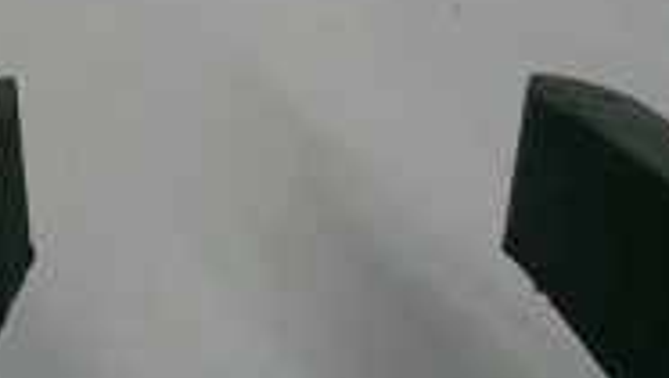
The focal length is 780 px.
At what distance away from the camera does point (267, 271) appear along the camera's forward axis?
0.498ft

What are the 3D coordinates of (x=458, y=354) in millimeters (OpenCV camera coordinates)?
(21, 29, 143)

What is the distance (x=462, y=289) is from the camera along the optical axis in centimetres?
14.7

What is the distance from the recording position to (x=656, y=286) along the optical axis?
0.082 metres

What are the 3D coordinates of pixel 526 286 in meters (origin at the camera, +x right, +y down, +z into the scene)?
(0.033, 0.017, 0.147)

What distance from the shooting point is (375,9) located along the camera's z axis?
17.5 centimetres

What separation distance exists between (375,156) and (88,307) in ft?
0.213

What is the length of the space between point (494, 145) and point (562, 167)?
63mm

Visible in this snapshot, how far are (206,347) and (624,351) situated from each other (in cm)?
8.0

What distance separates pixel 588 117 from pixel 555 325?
0.199 ft

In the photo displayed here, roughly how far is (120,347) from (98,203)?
0.104 ft

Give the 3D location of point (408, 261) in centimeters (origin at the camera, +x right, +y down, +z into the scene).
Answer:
(1.3, 1.3, 15.0)

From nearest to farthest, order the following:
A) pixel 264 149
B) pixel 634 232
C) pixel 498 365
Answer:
pixel 634 232
pixel 498 365
pixel 264 149

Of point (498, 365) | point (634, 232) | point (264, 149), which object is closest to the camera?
point (634, 232)

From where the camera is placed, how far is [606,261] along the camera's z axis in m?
0.090

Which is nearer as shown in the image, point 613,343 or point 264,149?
point 613,343

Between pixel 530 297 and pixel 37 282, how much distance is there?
0.312ft

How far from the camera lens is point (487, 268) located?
0.149 metres

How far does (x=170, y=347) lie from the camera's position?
0.483 feet

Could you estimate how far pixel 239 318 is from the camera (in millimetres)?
148

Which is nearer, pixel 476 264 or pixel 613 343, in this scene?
pixel 613 343

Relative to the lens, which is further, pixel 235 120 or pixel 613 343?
pixel 235 120

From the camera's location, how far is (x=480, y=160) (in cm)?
15.7
